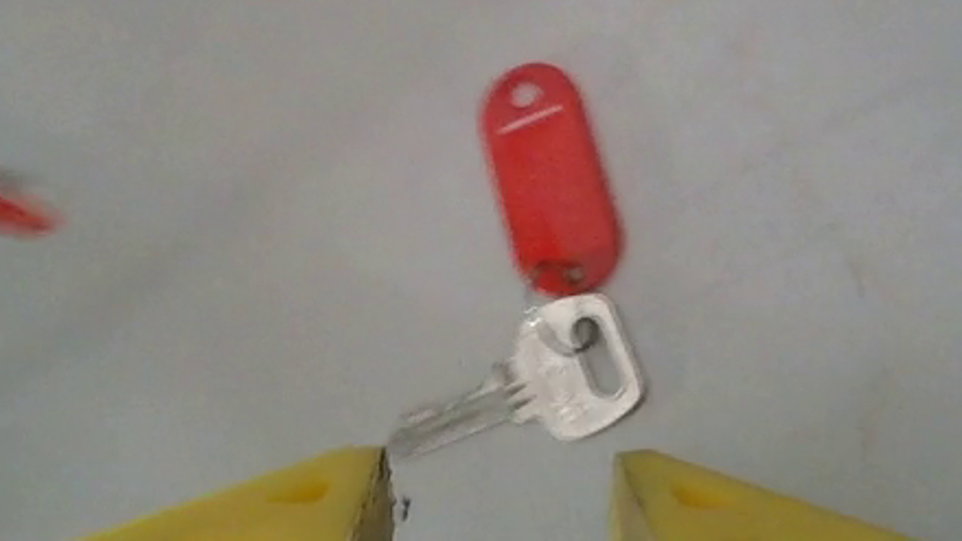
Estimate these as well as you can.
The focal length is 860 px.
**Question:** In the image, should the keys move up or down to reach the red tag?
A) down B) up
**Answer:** B

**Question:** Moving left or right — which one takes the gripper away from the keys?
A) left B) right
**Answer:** A

